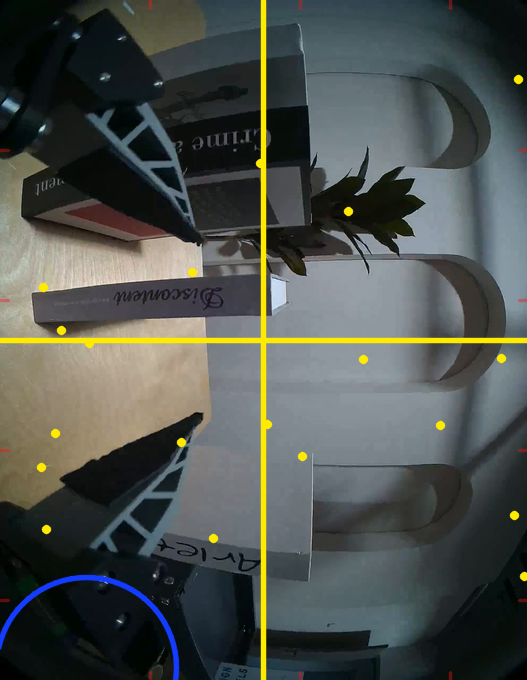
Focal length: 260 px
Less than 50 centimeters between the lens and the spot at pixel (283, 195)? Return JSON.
{"answer": true}

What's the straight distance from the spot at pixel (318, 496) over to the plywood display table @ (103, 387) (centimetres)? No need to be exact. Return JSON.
{"answer_cm": 201}

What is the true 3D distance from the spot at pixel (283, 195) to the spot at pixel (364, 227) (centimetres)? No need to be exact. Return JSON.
{"answer_cm": 117}

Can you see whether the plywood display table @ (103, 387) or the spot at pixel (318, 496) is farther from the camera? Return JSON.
{"answer": "spot at pixel (318, 496)"}

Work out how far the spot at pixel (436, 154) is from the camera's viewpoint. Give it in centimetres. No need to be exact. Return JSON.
{"answer_cm": 138}

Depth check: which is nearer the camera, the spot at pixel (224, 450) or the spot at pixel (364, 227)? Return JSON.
{"answer": "spot at pixel (224, 450)"}

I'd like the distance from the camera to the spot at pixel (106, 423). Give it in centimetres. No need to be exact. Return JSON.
{"answer_cm": 32}

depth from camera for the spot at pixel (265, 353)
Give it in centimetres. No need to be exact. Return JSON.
{"answer_cm": 175}

